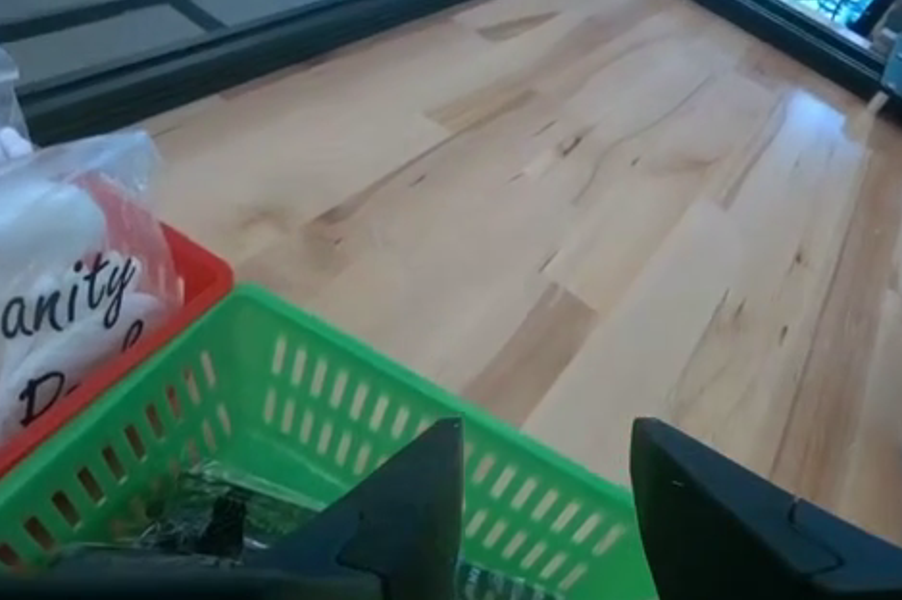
**Question:** Suppose you trimmed away the left half of the picture. Would most of the red basket located at (202, 268) remain?
**Answer:** no

**Question:** To centre the green basket located at (268, 395) in the shot, which way should the camera pan, right or left?
**Answer:** left

**Question:** Suppose the red basket located at (202, 268) gets nudged to the right in the picture; would it end up more centred?
**Answer:** yes

